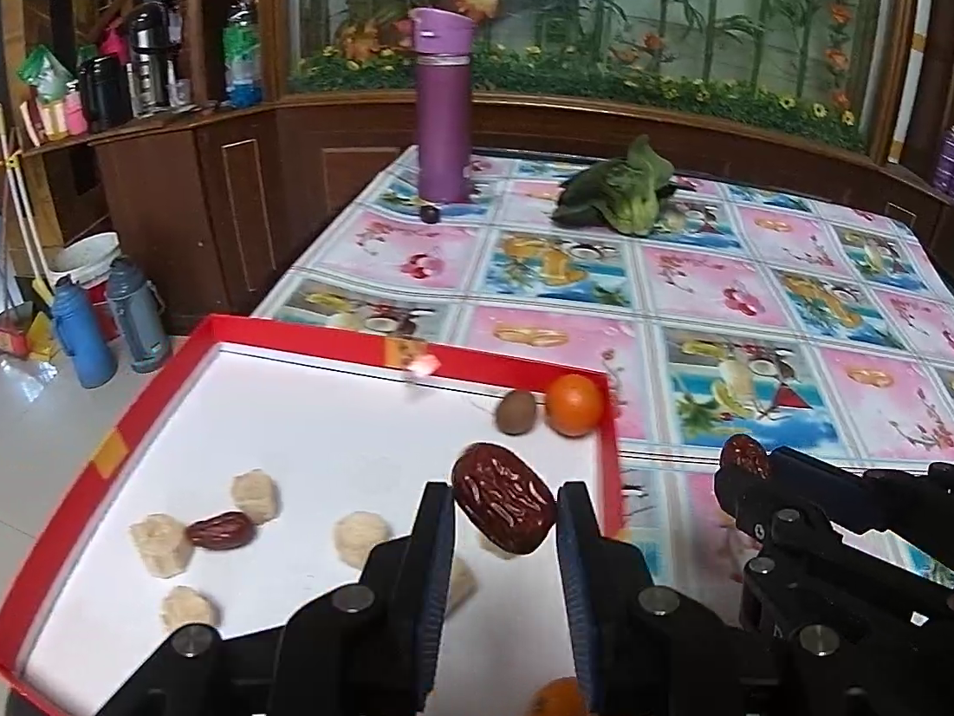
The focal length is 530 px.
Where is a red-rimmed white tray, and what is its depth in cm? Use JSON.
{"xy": [316, 406], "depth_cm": 30.2}
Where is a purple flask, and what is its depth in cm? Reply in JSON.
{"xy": [442, 35], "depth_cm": 47.1}
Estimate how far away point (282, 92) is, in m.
1.285
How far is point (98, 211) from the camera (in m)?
1.598
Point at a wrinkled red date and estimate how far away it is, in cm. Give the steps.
Location: (499, 492)
Edges: (462, 453), (543, 539)
Apparent span = √((543 - 462)² + (539 - 453)²) = 118 px
True span ≈ 2.7 cm
Depth = focal length · true span / apparent span = 530 · 2.7 / 118 = 12.1 cm
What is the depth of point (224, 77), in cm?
124.8
